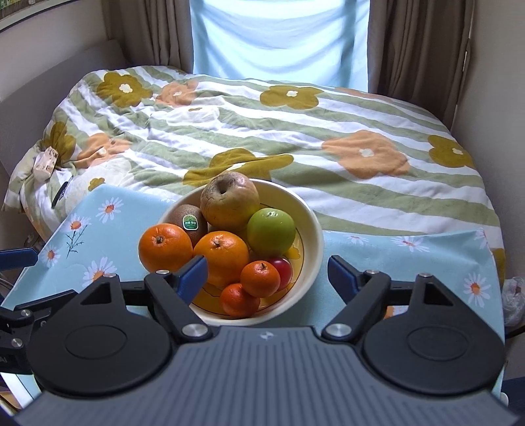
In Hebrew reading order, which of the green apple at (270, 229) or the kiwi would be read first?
The green apple
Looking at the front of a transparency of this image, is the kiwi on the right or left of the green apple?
Left
